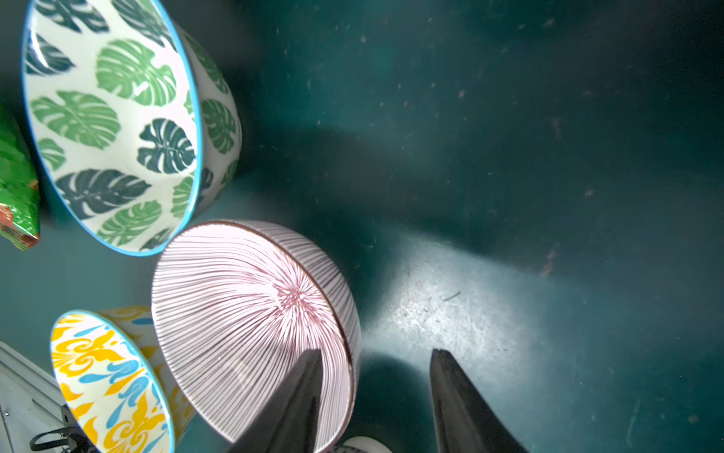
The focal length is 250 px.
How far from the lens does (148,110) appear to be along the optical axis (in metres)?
0.160

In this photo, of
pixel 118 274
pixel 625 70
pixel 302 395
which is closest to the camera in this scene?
pixel 302 395

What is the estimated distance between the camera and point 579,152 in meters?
0.112

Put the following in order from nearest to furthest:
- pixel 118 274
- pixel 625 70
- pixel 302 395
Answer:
pixel 302 395
pixel 625 70
pixel 118 274

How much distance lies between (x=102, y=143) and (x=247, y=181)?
0.084 meters

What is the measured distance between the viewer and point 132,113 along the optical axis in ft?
0.517

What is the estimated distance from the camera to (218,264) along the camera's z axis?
0.136 metres

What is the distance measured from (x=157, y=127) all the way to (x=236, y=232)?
0.106 m

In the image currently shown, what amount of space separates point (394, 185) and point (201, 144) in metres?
0.091

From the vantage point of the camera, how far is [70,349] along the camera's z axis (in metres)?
0.184

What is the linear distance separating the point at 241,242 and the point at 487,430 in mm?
121

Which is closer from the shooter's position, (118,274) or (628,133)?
(628,133)

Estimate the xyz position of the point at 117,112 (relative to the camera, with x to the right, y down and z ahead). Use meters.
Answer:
(-0.151, -0.062, 0.154)

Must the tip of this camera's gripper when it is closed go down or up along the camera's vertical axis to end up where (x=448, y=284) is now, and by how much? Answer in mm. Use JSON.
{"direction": "up", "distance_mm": 19}

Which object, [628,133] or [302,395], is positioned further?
[628,133]

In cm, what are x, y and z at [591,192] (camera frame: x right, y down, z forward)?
(10.1, -1.2, 11.4)

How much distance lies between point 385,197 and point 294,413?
0.102m

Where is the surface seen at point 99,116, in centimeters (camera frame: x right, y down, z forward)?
(-15.8, -5.8, 15.0)

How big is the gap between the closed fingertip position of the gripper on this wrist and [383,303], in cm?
6.3

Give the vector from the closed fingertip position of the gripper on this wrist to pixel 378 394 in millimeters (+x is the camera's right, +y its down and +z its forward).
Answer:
(8, 56, 74)

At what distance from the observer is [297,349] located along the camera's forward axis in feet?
0.522

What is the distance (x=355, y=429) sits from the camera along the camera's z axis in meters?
0.181

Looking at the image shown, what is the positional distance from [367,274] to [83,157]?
0.180 m

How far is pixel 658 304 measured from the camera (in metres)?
0.114

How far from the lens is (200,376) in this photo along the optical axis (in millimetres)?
138

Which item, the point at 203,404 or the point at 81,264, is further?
the point at 81,264

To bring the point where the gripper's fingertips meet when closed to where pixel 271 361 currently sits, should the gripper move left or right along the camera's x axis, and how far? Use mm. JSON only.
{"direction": "left", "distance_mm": 58}
